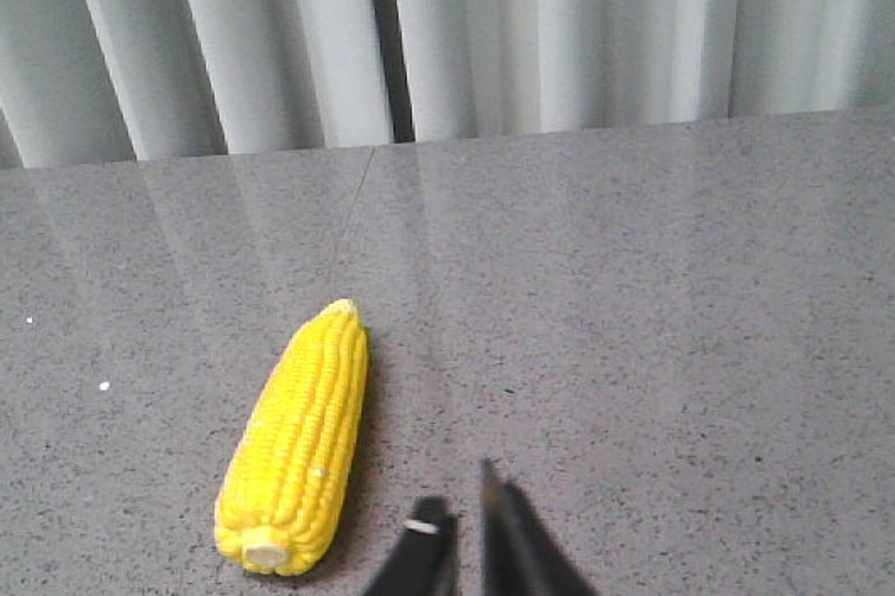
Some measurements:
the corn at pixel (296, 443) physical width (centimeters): 4.8
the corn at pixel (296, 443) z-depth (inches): 13.8
